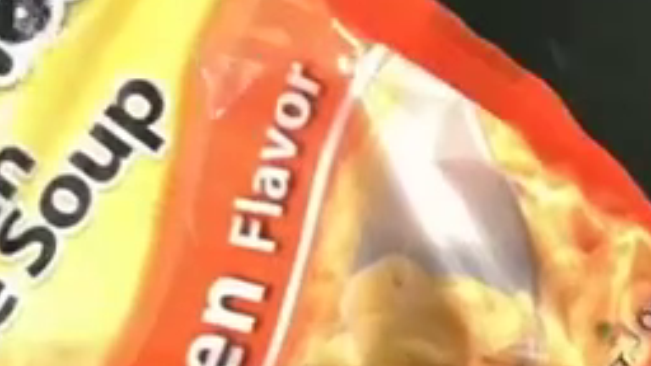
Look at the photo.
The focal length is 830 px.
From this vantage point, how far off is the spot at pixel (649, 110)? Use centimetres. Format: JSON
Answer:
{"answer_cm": 14.4}
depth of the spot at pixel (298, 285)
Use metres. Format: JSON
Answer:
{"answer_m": 0.105}
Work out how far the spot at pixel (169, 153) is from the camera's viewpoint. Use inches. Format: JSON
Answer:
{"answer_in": 4.1}
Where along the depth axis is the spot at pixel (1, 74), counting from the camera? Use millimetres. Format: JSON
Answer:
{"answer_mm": 108}
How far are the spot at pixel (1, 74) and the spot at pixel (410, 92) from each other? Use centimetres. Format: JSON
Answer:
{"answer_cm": 5.3}
